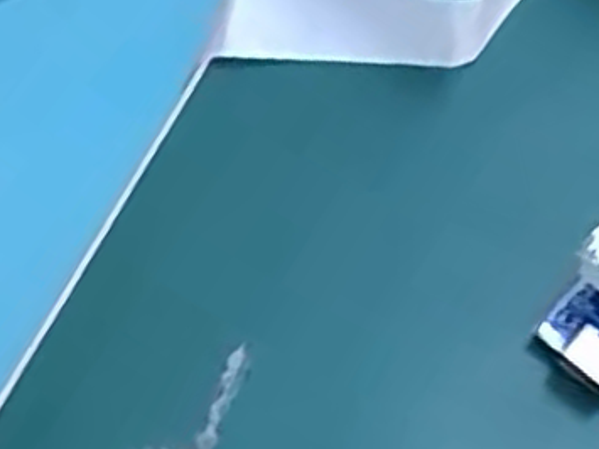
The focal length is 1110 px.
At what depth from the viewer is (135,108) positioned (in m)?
2.094

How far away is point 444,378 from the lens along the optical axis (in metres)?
0.176

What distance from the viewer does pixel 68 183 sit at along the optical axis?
223.5 cm

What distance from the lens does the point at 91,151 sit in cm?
224.5

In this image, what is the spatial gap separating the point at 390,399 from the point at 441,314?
1.6cm

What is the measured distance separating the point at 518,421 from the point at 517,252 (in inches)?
1.14

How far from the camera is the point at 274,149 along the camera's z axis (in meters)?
0.194

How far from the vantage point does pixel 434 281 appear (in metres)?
0.185

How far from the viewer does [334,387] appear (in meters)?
0.178

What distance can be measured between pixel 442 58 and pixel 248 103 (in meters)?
0.036

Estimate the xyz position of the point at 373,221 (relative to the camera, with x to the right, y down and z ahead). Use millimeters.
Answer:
(13, 0, 189)

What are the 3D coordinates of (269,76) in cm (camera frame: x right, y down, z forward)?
(-0.5, -2.6, 19.7)

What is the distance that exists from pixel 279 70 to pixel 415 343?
5.5 centimetres

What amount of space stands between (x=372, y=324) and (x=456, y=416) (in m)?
0.020

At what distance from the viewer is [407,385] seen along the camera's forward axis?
176 millimetres

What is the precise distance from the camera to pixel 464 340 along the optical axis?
0.586 feet

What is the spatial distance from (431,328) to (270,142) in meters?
0.043

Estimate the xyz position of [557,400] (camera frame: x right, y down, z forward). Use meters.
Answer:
(0.040, 0.027, 0.172)
